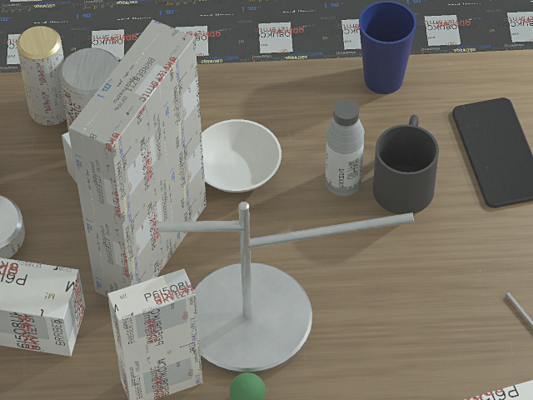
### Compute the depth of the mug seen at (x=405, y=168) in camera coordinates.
2.10 m

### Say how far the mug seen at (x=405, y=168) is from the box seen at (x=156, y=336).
0.44 m

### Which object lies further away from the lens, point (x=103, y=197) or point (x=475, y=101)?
point (x=475, y=101)

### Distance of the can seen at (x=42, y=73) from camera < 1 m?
no

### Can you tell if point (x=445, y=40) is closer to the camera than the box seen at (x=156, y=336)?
no

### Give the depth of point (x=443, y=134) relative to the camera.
2.13 m

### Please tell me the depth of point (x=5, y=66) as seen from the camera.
3.20 m

